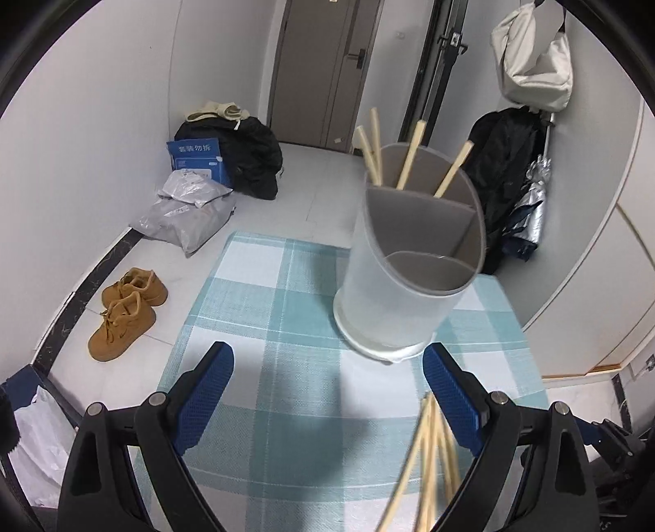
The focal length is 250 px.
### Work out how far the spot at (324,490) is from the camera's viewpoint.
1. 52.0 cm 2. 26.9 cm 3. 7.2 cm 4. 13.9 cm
4

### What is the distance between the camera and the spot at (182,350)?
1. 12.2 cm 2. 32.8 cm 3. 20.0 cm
3

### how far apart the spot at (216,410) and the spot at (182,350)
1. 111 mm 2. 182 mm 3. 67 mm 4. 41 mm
3

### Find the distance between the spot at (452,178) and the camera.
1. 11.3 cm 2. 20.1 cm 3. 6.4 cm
2

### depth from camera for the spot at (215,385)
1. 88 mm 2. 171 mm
1

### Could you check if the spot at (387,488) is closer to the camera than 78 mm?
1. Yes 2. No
2

